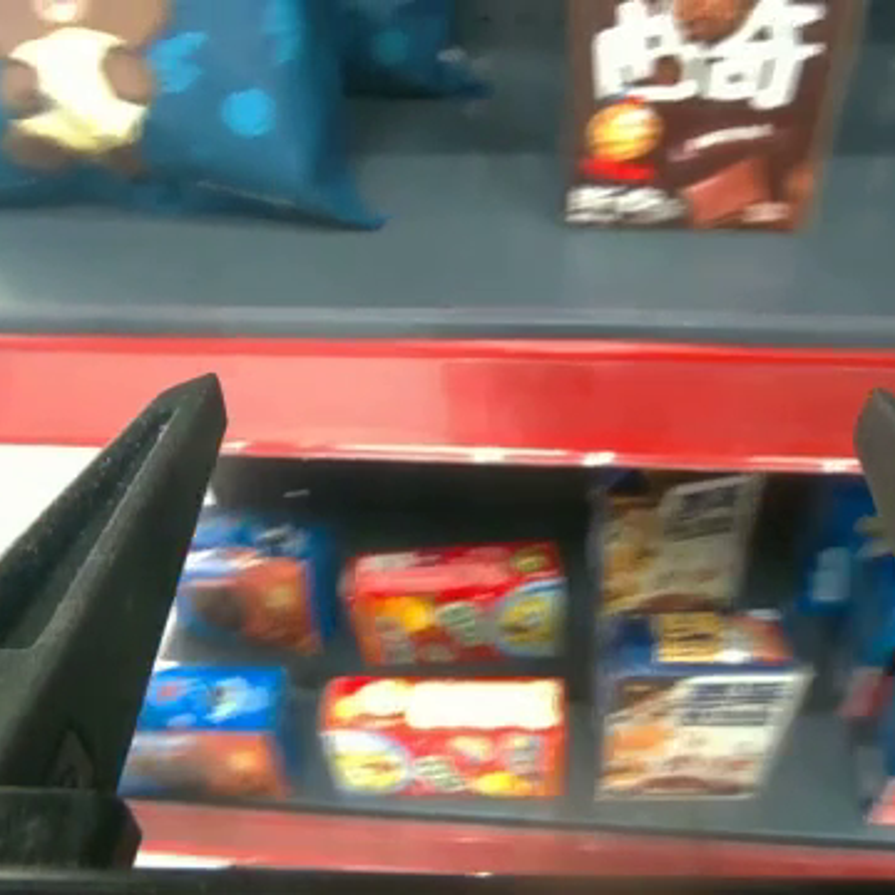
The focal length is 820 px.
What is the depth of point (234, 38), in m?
0.29
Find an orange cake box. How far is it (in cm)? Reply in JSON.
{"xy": [428, 737], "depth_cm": 52.8}
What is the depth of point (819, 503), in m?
0.64
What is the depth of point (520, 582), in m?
0.61
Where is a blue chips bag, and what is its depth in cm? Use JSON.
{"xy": [145, 103], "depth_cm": 29.4}
